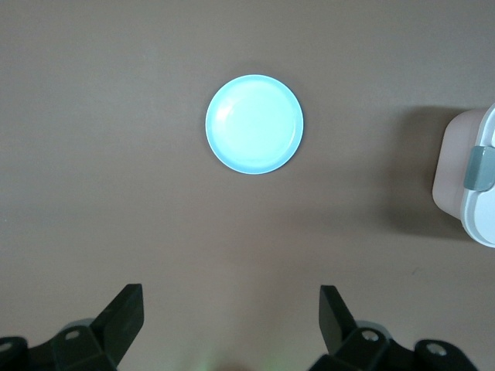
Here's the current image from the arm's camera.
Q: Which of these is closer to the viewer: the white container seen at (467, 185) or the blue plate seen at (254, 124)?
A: the white container
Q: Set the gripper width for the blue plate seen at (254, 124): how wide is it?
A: 0.184 meters
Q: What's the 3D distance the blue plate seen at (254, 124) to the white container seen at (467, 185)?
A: 0.364 meters
